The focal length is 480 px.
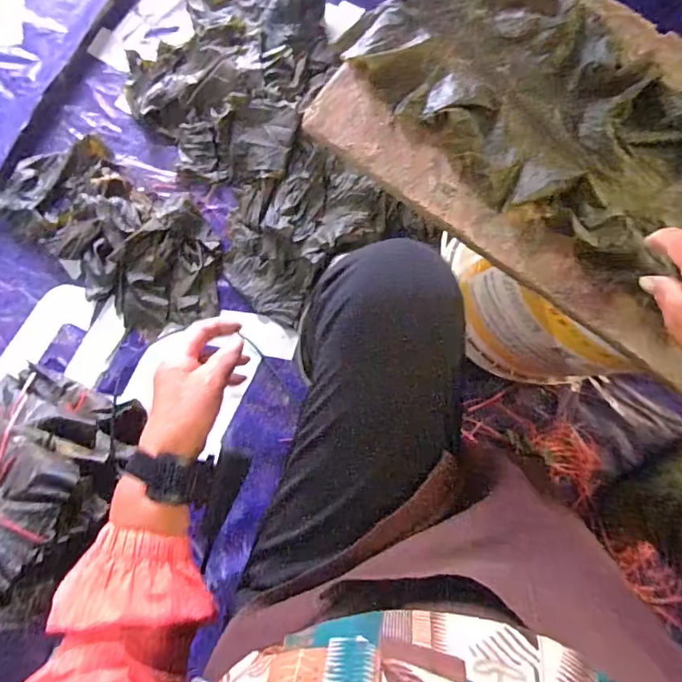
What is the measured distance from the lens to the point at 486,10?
1.420 ft

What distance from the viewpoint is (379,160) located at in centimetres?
41.9

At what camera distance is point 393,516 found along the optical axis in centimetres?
37.1

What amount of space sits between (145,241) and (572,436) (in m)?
0.764

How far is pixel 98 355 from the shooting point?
795mm

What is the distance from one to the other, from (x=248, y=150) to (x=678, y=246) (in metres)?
0.660

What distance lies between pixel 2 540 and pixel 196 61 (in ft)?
2.559

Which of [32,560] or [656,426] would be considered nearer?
[32,560]

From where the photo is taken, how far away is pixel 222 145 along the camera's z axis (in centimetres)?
81.2

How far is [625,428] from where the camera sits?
2.694 ft

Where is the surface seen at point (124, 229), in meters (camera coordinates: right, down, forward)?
(-0.366, -0.194, 0.786)

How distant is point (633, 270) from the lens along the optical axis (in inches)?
16.82

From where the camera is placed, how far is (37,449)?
658mm

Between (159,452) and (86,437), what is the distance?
0.385m

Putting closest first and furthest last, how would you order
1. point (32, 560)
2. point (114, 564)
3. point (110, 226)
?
point (114, 564)
point (32, 560)
point (110, 226)

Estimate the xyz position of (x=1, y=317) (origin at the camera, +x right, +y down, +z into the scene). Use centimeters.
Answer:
(-58.0, -4.8, 80.8)

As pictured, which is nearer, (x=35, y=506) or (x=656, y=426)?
(x=35, y=506)

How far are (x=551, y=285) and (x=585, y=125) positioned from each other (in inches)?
6.31

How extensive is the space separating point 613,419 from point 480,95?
2.035 ft

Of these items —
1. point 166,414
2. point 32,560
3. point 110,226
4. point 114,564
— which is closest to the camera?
point 114,564

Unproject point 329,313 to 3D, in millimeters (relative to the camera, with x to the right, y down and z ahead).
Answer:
(-10, -25, 380)

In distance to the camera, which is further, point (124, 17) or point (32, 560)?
point (124, 17)

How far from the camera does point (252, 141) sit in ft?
2.629
